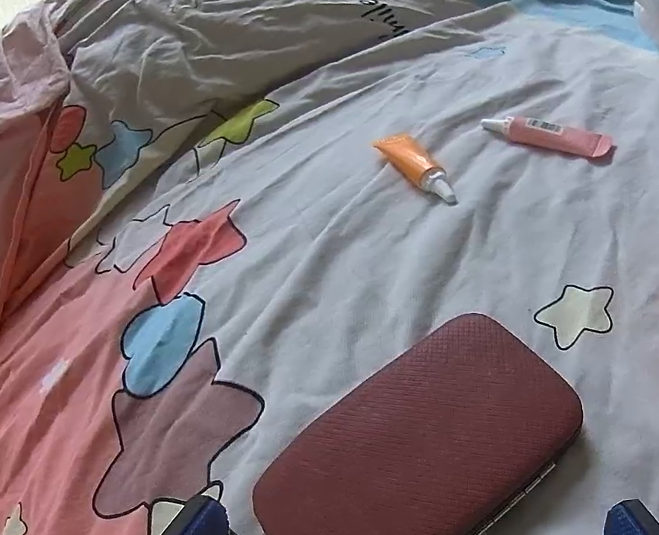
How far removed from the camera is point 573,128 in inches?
9.19

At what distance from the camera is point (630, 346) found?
0.136 m

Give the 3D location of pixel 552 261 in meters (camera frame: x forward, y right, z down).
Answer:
(0.176, 0.091, -0.006)

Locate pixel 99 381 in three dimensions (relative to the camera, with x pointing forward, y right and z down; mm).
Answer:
(226, -129, 54)

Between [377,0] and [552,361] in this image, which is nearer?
[552,361]

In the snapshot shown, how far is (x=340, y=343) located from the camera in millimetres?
185

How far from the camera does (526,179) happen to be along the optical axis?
8.45 inches

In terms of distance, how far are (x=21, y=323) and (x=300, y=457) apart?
12.00 inches

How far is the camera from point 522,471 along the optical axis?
11.3cm

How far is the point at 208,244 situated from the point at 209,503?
18.9 centimetres

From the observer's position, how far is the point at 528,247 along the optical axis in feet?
0.607

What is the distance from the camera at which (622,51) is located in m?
0.299

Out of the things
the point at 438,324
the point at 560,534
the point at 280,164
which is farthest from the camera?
the point at 280,164

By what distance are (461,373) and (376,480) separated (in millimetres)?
44

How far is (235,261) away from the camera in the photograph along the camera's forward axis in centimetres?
24.8

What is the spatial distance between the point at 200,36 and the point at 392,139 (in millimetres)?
241

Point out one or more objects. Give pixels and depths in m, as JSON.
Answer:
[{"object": "bed", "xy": [359, 279], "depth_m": 0.205}, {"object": "dark red textured oblong case", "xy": [419, 465], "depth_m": 0.125}, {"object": "small orange tube", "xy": [415, 167], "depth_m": 0.235}]

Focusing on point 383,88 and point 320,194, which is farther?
point 383,88
